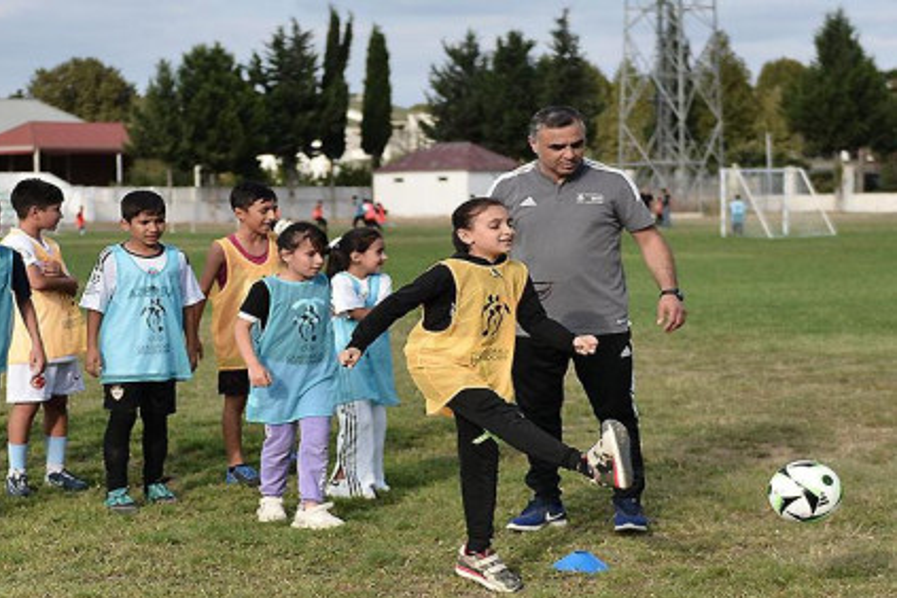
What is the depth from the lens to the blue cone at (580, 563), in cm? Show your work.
Edges: (553, 564), (608, 567)
Real span across the view ≈ 24.8 cm
Apparent span = √((608 - 553)² + (567 - 564)²) = 55 px
Focal length ≈ 1460 px
Depth = focal length × real span / apparent span = 1460 × 24.8 / 55 = 658.3 cm
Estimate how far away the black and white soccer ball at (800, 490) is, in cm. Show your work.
Edges: (766, 490), (842, 490)
Real span across the view ≈ 32.3 cm
Apparent span = 842 - 766 = 76 px
Depth = focal length × real span / apparent span = 1460 × 32.3 / 76 = 620.5 cm
